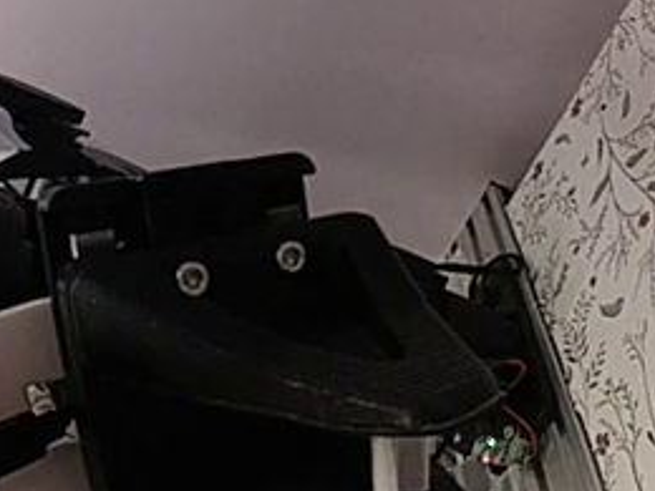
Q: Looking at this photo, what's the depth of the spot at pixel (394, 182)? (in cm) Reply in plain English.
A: In this image, the depth of the spot at pixel (394, 182) is roughly 80.3 centimeters.
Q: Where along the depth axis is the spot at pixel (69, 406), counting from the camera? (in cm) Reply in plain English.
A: The distance from the camera to the spot at pixel (69, 406) is 19.0 centimeters.
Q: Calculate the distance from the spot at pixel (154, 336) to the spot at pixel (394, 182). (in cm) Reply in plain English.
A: The spot at pixel (154, 336) and the spot at pixel (394, 182) sit about 66.9 centimeters from each other.
